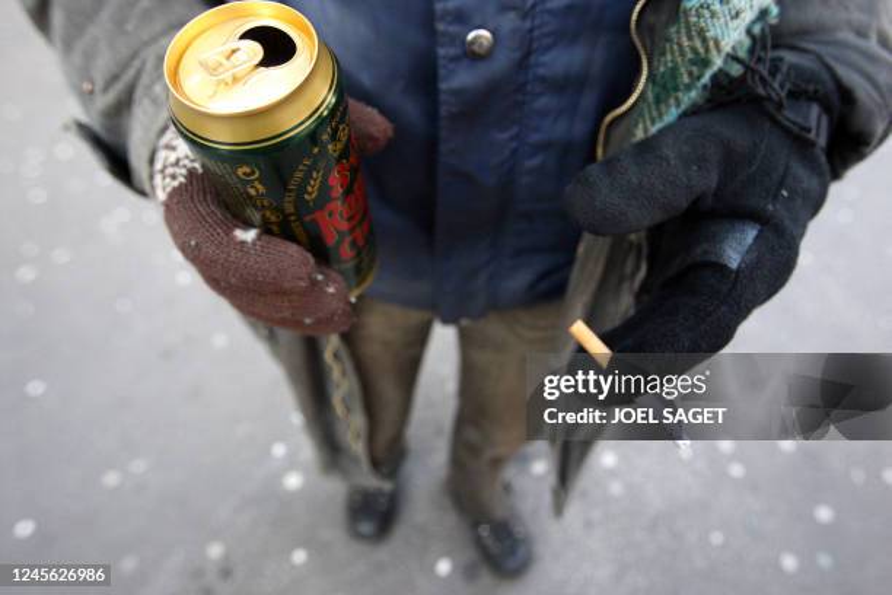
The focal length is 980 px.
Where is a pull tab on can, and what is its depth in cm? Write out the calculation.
Pixel: (232, 60)
Endpoints: (204, 70), (263, 48)
Size in pixels = √((263 - 204)² + (70 - 48)²) = 63 px
Actual size ≈ 2.5 cm
Depth = focal length × actual size / size in pixels = 980 × 2.5 / 63 = 38.9 cm
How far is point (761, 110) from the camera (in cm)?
46.0
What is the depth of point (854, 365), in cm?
51.1
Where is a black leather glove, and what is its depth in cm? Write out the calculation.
Pixel: (717, 203)
Endpoints: (621, 349), (814, 57)
Size in pixels = √((814 - 621)² + (349 - 57)²) = 350 px
Actual size ≈ 15.6 cm
Depth = focal length × actual size / size in pixels = 980 × 15.6 / 350 = 43.7 cm
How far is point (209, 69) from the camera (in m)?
0.388
